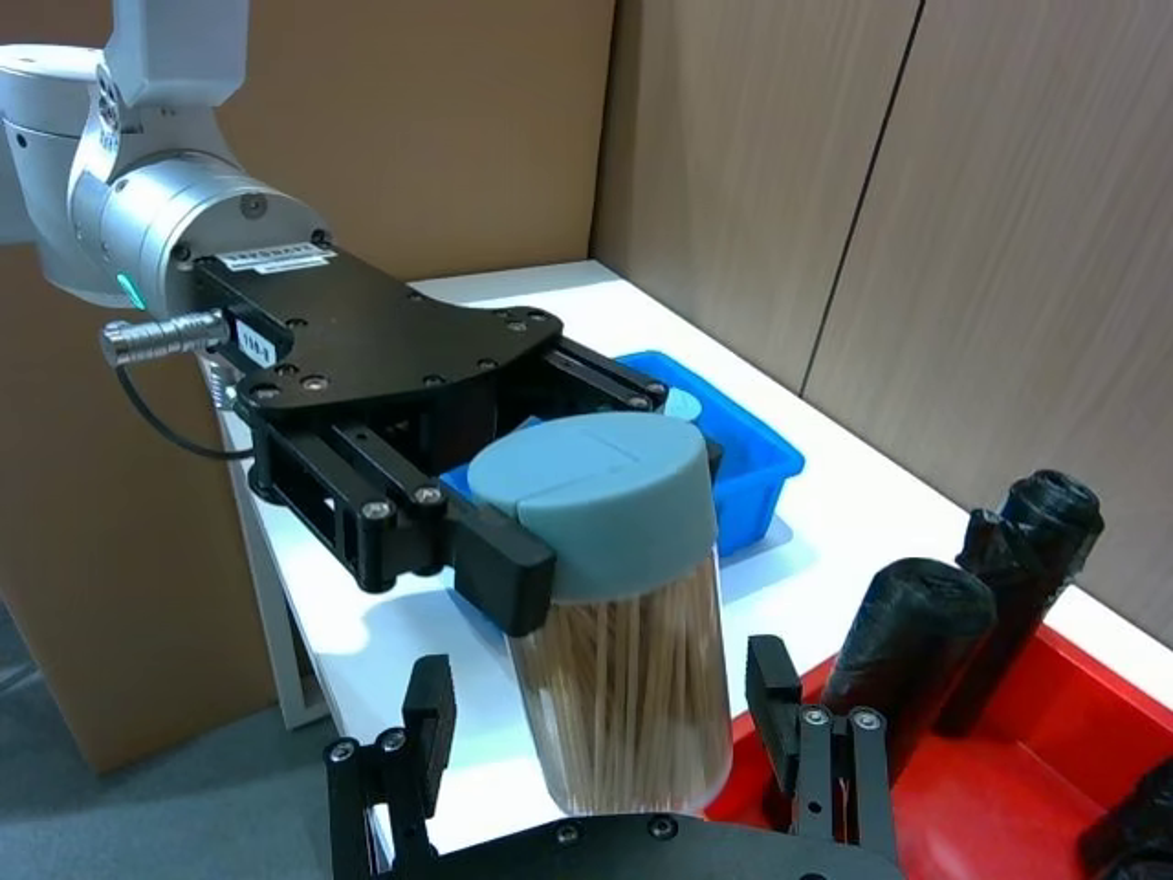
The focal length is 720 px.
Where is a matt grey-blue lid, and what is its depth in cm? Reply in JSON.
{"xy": [596, 497], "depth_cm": 12.8}
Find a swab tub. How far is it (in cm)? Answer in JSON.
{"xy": [622, 679], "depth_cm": 14.1}
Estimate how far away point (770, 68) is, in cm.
65.9
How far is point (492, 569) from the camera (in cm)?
12.8
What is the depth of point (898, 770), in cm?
30.2
